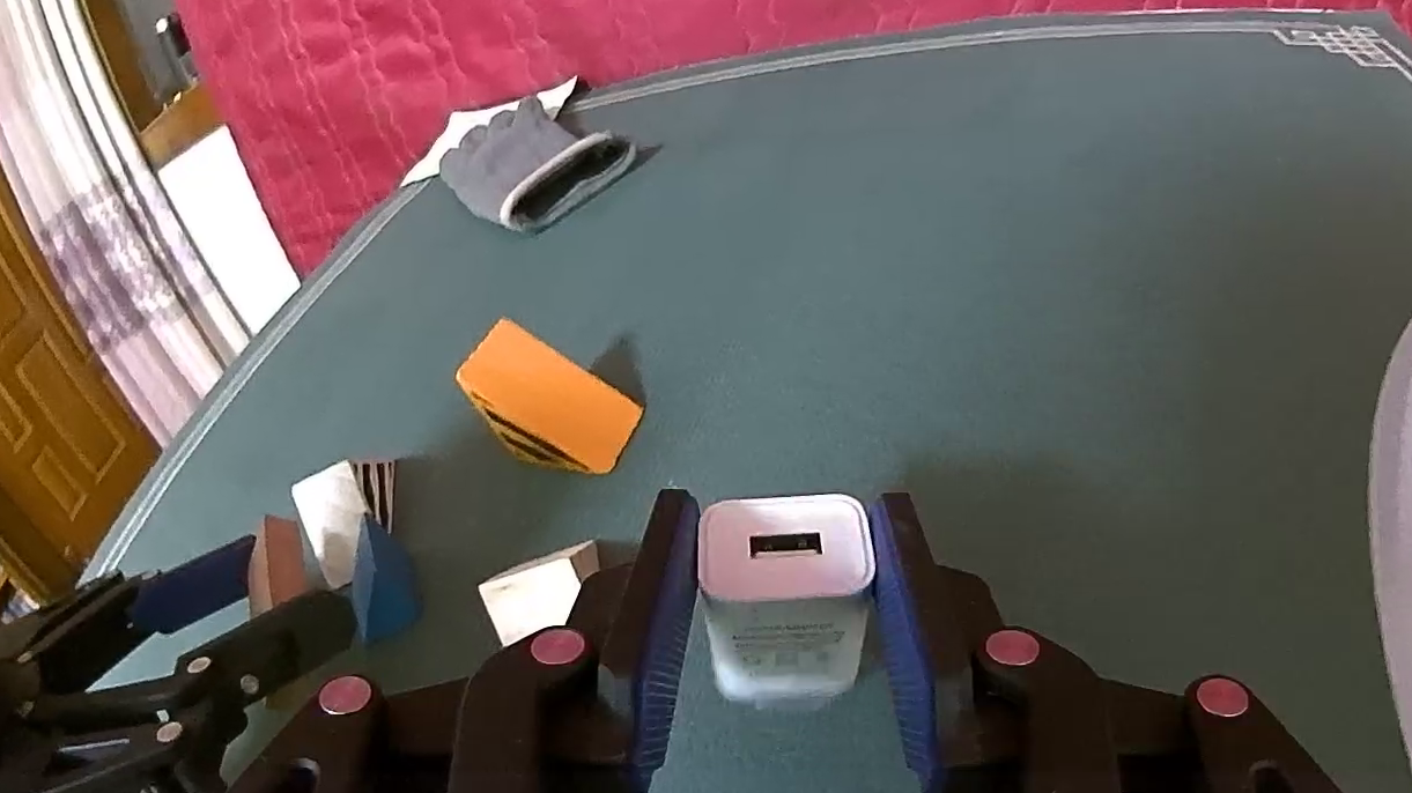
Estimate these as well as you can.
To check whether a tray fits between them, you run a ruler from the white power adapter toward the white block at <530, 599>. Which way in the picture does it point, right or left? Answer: left
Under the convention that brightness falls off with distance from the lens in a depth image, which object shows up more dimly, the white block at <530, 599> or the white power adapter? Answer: the white block
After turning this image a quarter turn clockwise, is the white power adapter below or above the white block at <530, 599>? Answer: below
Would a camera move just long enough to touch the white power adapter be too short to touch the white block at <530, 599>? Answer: yes
